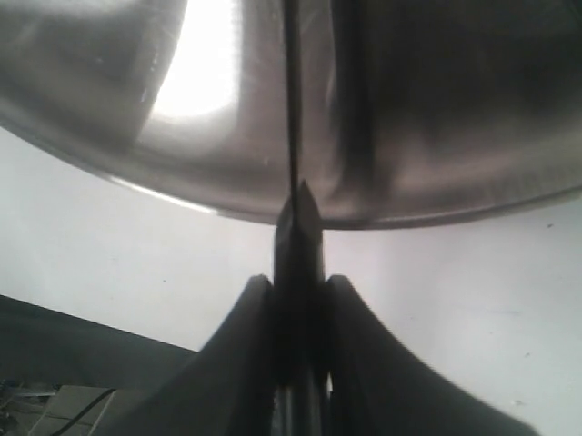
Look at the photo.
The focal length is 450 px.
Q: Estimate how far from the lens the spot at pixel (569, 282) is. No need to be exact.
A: About 13 cm.
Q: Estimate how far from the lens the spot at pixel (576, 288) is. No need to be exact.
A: About 13 cm.
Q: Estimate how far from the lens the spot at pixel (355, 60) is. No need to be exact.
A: About 10 cm.
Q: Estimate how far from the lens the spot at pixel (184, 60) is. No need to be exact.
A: About 11 cm.
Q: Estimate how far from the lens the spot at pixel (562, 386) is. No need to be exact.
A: About 16 cm.
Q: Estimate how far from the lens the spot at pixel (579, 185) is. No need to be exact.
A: About 11 cm.
